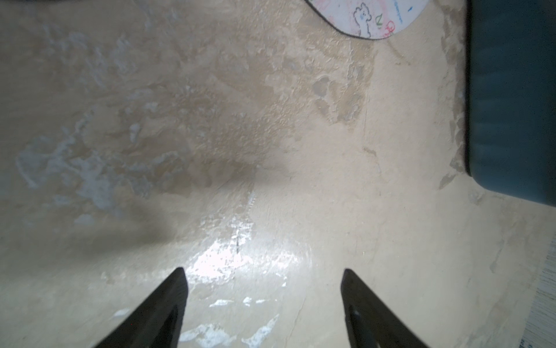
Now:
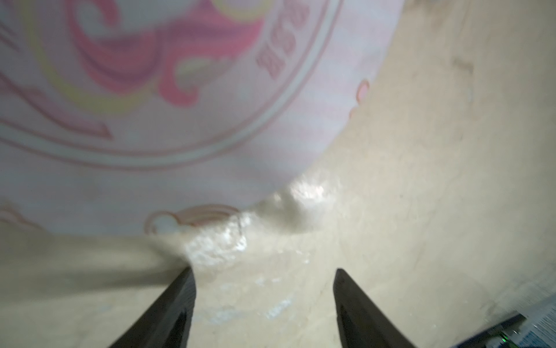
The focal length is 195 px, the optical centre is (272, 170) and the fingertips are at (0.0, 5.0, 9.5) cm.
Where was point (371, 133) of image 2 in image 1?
[323, 185]
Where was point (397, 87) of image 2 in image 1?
[335, 160]
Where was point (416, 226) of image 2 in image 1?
[364, 261]
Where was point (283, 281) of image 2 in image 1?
[265, 303]
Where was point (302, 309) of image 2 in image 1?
[279, 340]
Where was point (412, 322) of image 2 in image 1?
out of view
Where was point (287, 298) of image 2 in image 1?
[267, 324]
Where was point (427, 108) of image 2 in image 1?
[354, 173]
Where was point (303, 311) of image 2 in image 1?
[280, 342]
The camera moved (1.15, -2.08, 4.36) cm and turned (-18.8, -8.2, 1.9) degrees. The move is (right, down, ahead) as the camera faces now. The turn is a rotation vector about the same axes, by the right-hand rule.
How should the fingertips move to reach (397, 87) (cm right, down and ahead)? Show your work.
In image 1: (335, 160)
Lens distortion: small, but non-square pixels can throw off triangulation
Depth ≈ 8.3 cm
Right of the camera ≈ 5.4 cm
Down from the camera ≈ -3.3 cm
From the fingertips = (right, down, depth) - fingertips = (5.4, -3.3, 8.3) - (0.0, 5.0, 9.5) = (5.4, -8.3, -1.2) cm
Between the fingers? no
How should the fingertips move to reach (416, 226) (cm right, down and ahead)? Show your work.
In image 1: (364, 261)
Lens distortion: small, but non-square pixels can throw off triangulation
Depth ≈ 13.2 cm
Right of the camera ≈ 9.8 cm
Down from the camera ≈ 3.6 cm
From the fingertips = (right, down, depth) - fingertips = (9.8, 3.6, 13.2) - (0.0, 5.0, 9.5) = (9.8, -1.4, 3.7) cm
Between the fingers? no
